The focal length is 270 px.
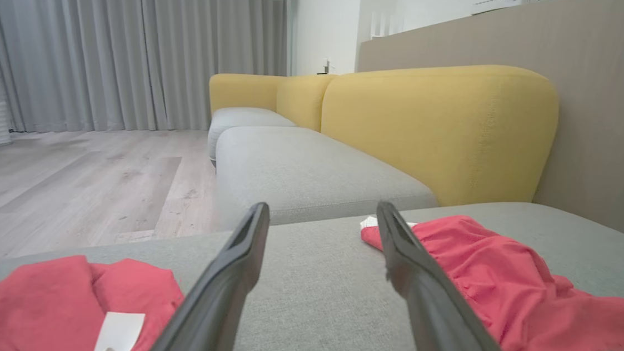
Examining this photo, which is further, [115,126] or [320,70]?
[115,126]

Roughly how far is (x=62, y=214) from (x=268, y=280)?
1.40 m

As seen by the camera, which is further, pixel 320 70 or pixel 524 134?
pixel 320 70

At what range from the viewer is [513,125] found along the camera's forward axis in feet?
2.18

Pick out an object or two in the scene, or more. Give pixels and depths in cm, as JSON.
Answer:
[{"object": "yellow backrest", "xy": [438, 129], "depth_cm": 78.9}]

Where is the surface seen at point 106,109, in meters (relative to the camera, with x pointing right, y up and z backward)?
(-2.271, 0.736, -3.071)

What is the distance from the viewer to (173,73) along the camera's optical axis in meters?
3.20

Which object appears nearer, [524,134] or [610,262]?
[610,262]

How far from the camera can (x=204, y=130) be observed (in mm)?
3350

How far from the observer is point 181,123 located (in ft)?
11.04

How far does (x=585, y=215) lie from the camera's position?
2.253 ft

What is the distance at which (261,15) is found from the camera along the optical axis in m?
3.33

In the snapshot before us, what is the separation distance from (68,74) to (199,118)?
52.73 inches

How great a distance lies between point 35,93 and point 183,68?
1.48 m

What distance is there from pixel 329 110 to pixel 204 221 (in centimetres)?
88.9

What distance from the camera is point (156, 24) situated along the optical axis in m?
3.01

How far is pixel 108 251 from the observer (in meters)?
0.35

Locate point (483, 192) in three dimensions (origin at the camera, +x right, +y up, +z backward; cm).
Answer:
(46.4, -4.7, -70.9)
